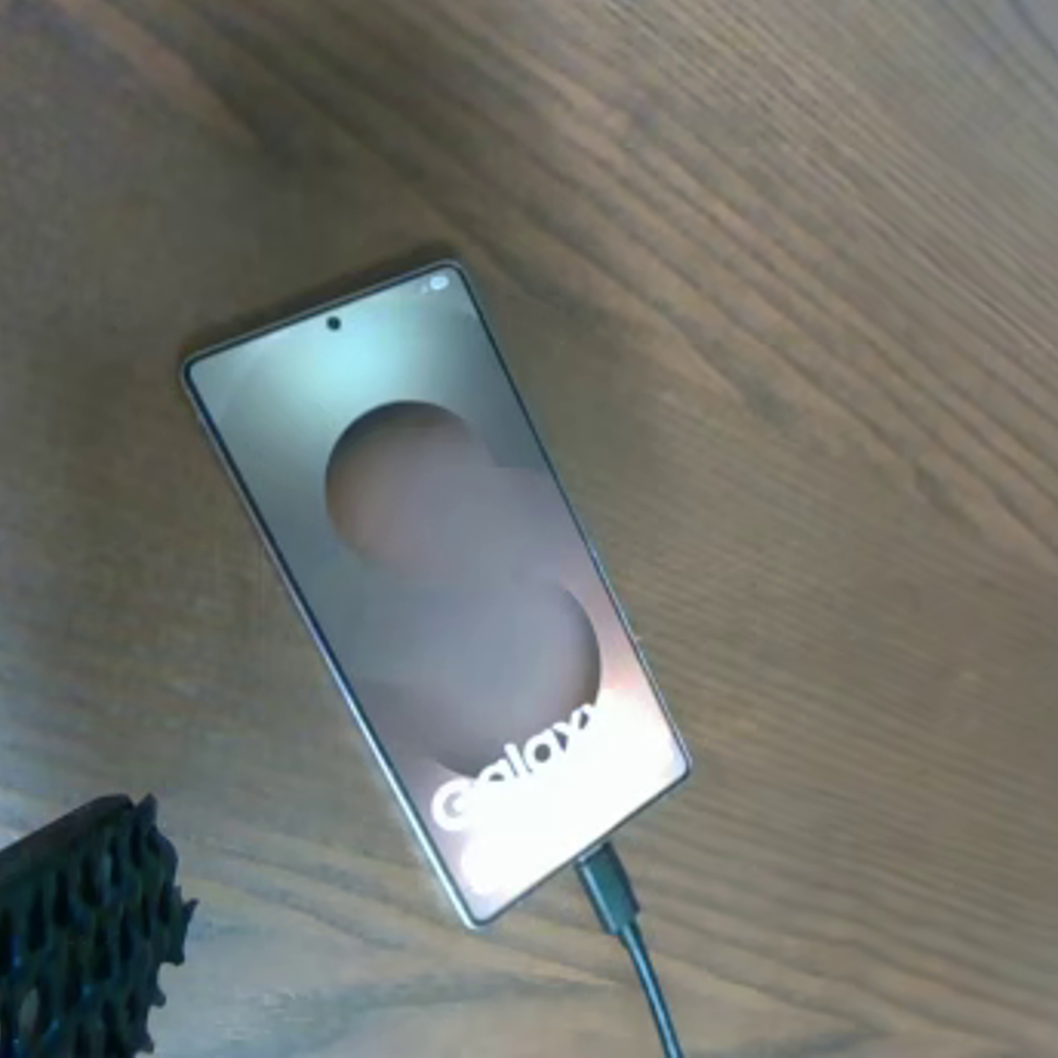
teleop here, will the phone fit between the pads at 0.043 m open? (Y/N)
N
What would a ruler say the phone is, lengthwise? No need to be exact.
About 0.16 m, I think.
